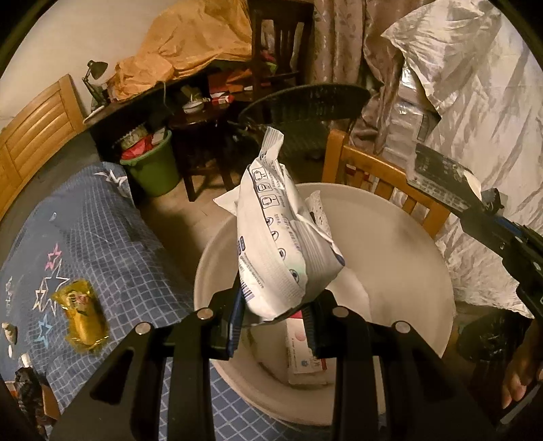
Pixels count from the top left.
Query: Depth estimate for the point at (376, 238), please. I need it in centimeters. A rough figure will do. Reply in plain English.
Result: Looking through the camera, the point at (376, 238) is about 26 centimeters away.
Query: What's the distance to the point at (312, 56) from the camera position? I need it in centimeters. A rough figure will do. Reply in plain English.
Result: Relative to the camera, the point at (312, 56) sits at a depth of 82 centimeters.
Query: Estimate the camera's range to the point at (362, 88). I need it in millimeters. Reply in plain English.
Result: The z-distance from the camera to the point at (362, 88) is 509 millimeters.
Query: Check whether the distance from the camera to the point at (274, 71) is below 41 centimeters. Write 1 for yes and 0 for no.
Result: 0
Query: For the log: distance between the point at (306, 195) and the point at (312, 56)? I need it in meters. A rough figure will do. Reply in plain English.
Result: The direct distance between the point at (306, 195) and the point at (312, 56) works out to 1.04 meters.
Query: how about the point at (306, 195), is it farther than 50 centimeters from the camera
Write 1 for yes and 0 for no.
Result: 0
